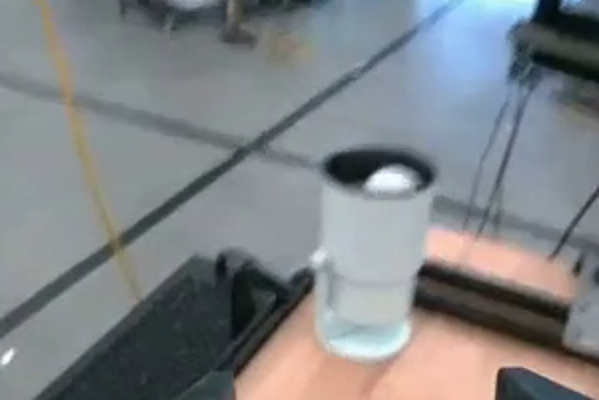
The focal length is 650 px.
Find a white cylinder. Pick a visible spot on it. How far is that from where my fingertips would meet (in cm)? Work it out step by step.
Where the fingertips would meet: pixel (362, 389), depth: about 11.0 cm
White cylinder: pixel (374, 217), depth: about 56.3 cm
Ahead = object depth - fingertip depth = 56.3 - 11.0 = 45.3 cm
Right of the fingertips: about 5.2 cm
Down from the fingertips: about -7.1 cm
Straight-line distance = sqrt(ahead^2 + right^2 + down^2) = sqrt(45.3^2 + 5.2^2 + (-7.1)^2) = 46.1 cm
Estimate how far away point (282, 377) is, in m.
0.642
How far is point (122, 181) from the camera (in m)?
2.691
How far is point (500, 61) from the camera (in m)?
4.178
